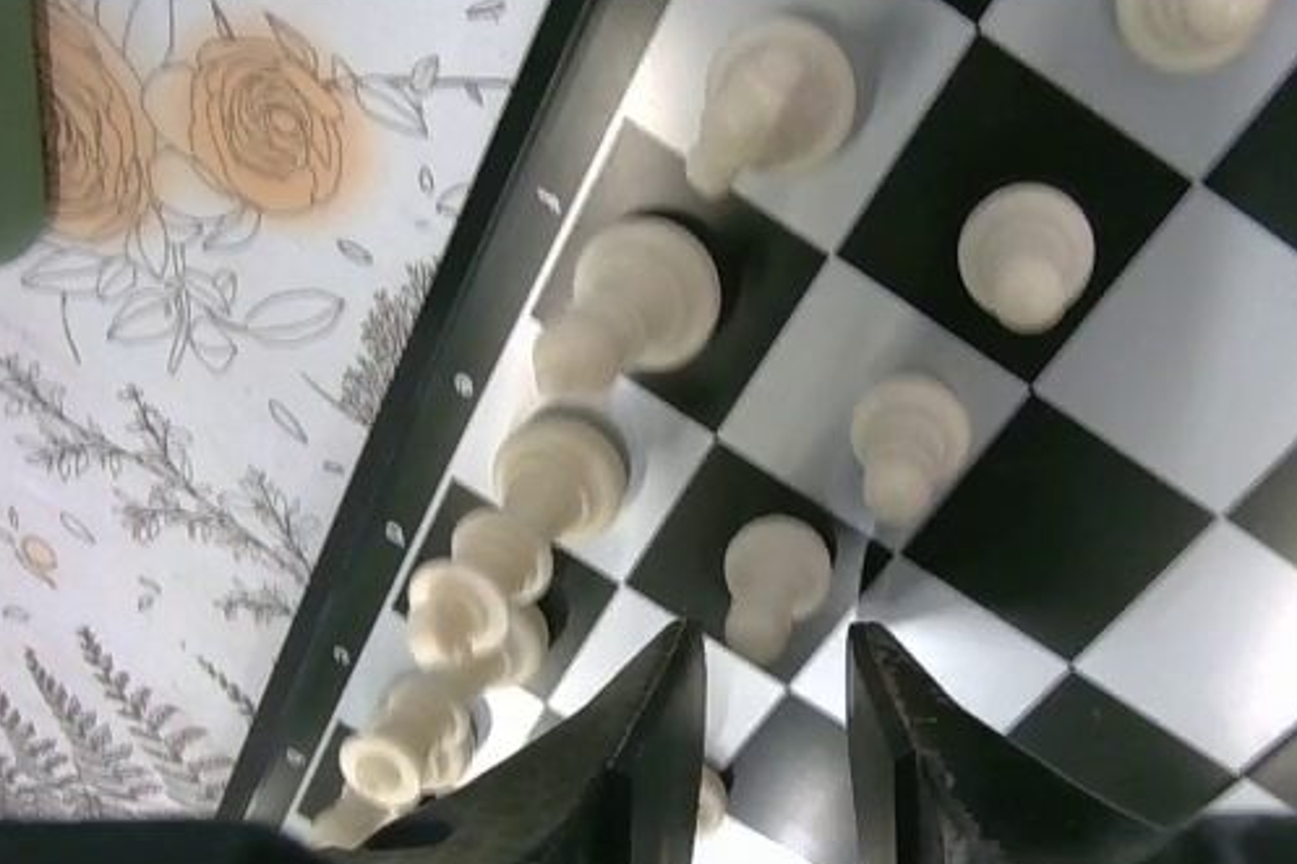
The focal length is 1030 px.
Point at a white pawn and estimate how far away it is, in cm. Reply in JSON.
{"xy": [778, 113], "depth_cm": 9.8}
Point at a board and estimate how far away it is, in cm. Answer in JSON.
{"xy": [1259, 546], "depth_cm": 13.9}
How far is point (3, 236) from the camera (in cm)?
16.5
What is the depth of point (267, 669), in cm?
21.5
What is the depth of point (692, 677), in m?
0.13
